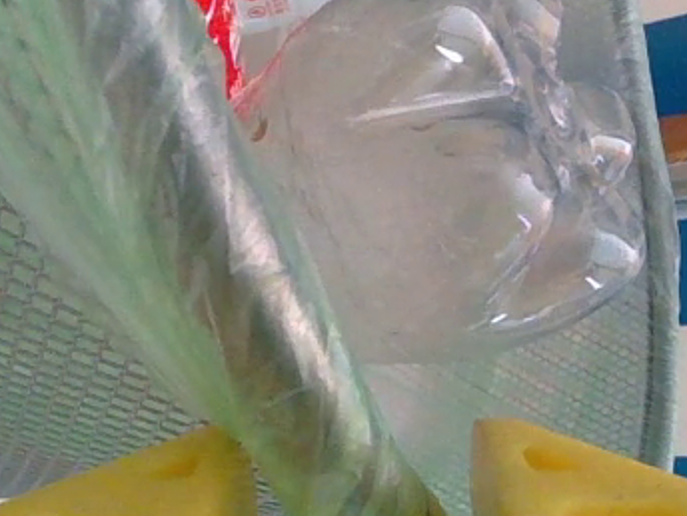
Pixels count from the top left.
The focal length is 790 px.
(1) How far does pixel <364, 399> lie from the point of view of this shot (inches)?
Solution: 3.1
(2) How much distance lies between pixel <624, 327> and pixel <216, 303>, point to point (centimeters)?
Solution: 19.6
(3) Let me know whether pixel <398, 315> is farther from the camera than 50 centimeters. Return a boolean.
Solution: false
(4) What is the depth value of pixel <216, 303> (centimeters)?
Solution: 6.9
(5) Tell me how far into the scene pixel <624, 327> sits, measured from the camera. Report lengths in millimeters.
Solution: 239
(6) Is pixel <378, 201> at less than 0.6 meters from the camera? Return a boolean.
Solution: true
